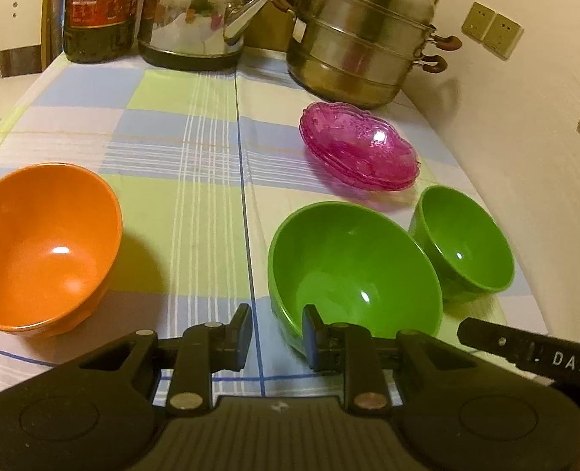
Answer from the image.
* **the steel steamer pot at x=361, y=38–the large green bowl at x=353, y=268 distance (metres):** 0.417
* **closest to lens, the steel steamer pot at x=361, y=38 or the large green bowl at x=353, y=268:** large green bowl
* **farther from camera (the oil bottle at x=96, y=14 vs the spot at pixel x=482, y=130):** spot at pixel x=482, y=130
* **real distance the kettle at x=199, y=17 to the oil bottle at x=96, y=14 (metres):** 0.198
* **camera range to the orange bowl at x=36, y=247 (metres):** 0.222
